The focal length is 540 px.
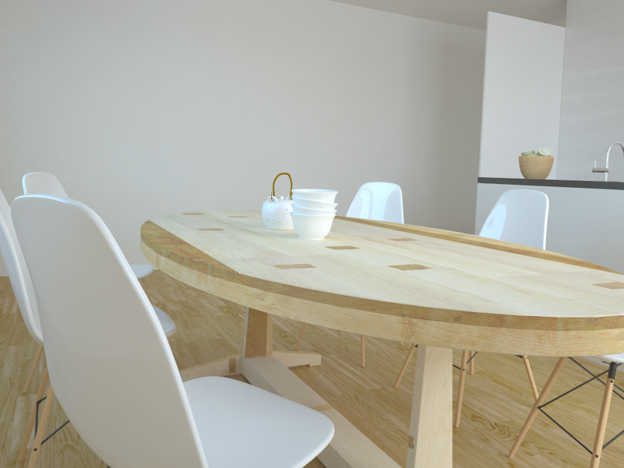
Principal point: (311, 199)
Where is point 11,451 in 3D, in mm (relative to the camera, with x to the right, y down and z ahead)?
(-980, 819, 1757)

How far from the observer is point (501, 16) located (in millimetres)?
4770

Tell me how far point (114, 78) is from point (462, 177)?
13.1ft

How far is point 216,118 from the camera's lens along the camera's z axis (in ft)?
16.7

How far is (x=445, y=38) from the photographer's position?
6194mm

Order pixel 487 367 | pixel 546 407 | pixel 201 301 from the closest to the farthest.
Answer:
pixel 546 407 → pixel 487 367 → pixel 201 301

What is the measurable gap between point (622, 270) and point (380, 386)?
1372 millimetres

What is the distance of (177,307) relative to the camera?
3.63 meters

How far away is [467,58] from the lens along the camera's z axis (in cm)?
635

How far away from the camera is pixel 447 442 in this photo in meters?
1.35

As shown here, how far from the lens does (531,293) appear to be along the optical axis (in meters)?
1.03

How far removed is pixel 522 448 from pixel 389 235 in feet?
2.89

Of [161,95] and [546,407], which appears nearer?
[546,407]

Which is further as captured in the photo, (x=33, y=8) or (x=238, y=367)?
(x=33, y=8)

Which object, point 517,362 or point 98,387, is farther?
point 517,362

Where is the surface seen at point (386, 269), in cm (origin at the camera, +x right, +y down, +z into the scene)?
(17, 16, 124)

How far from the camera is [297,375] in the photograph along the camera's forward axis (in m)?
2.51

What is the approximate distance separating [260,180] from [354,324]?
14.5 feet

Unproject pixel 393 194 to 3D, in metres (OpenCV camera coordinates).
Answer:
(0.46, -0.03, 3.07)

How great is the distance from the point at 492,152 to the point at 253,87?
2.32 m

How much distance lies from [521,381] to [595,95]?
10.9ft

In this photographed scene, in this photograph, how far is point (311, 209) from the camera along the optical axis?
66.1 inches

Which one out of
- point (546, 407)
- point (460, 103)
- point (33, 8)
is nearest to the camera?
point (546, 407)
